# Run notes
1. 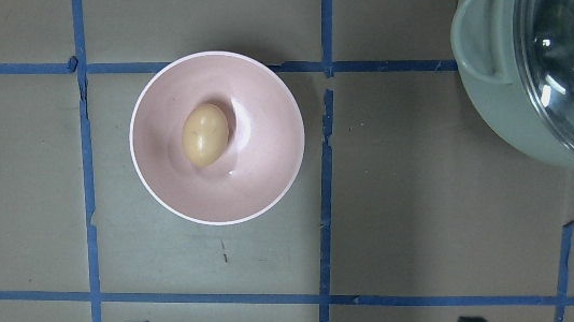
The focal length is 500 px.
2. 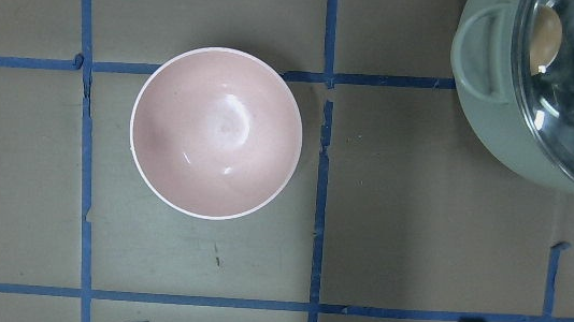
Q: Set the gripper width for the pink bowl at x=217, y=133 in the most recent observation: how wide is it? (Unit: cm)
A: 14.6cm
